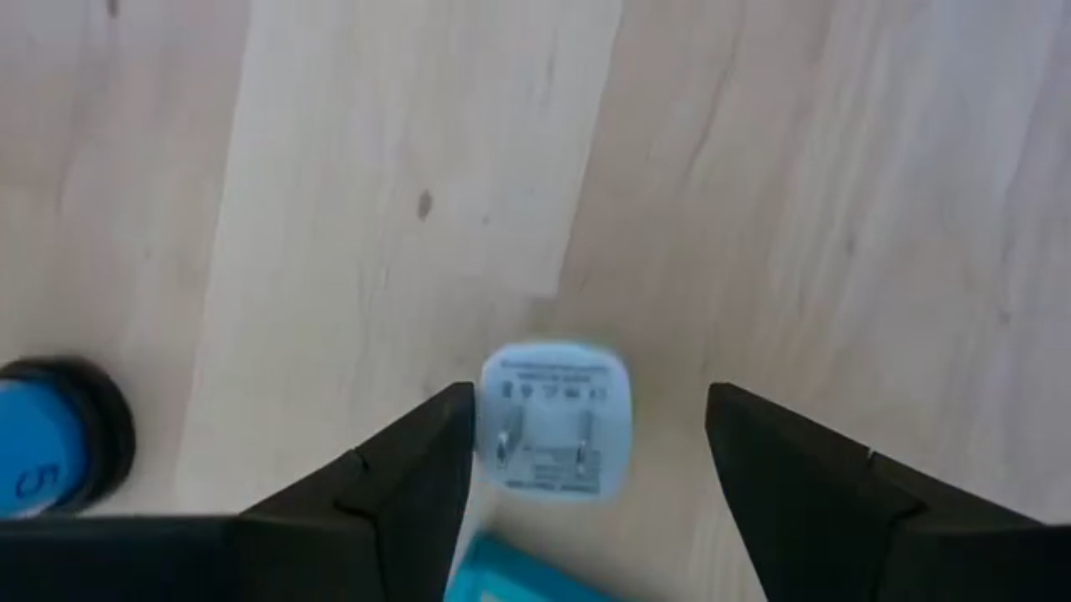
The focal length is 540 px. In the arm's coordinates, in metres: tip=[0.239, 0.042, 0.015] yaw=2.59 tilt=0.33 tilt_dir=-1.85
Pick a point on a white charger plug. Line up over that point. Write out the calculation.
White charger plug: at (553, 423)
Going straight down, the gripper lands at: (590, 402)
Gap right in the image ≈ -0.007 m
Gap up in the image ≈ -0.003 m
Image right, in the arm's axes = (cos(yaw), sin(yaw)) = (cos(2.59), sin(2.59)) = (-0.852, 0.524)
Image up, in the arm's axes = (-sin(yaw), cos(yaw)) = (-0.524, -0.852)
Move = gap right × image right + gap up × image up = -0.007 × (-0.852, 0.524) + (-0.003) × (-0.524, -0.852) = (0.008, -0.001) m
Target = tip + move = (0.239, 0.042) + (0.008, -0.001) = (0.247, 0.041) m
Length of the move = √(0.008² + (-0.001)²) = 0.008 m
Lined up to begin with (within 0.02 m)? 0.008 < 0.02, so yes
